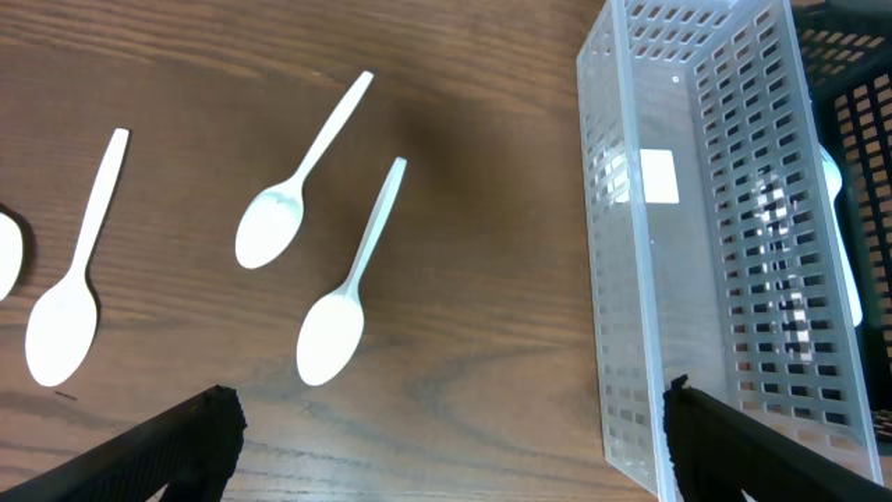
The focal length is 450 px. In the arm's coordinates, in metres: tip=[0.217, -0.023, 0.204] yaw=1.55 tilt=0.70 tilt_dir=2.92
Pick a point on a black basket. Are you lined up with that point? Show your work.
Black basket: pixel (843, 35)
Spot straight below the gripper: (395, 374)
Gap right in the image ≈ 0.330 m
Gap up in the image ≈ 0.252 m
Image right, in the arm's axes = (cos(yaw), sin(yaw)) = (cos(1.55), sin(1.55)) = (0.021, 1.000)
Image up, in the arm's axes = (-sin(yaw), cos(yaw)) = (-1.000, 0.021)
Move = gap right × image right + gap up × image up = 0.330 × (0.021, 1.000) + 0.252 × (-1.000, 0.021) = (-0.245, 0.335) m
Target = tip + move = (0.217, -0.023) + (-0.245, 0.335) = (-0.028, 0.312) m
Length of the move = √((-0.245)² + 0.335²) = 0.415 m
Lined up (within 0.02 m)? 0.415 ≥ 0.02, so no
